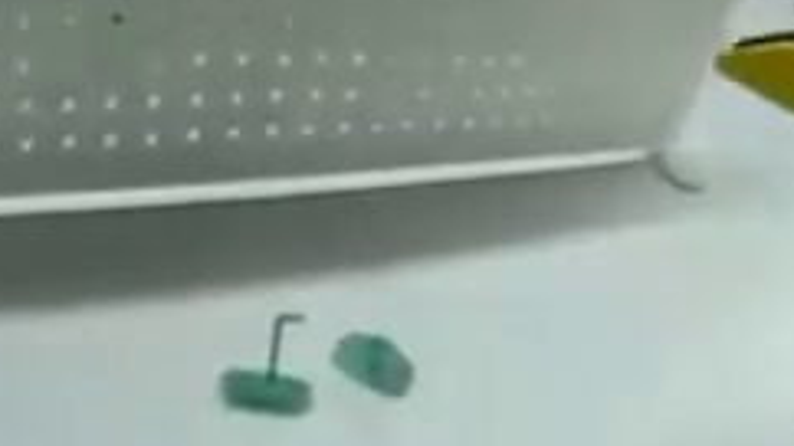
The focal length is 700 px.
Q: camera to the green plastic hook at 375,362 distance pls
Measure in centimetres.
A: 36
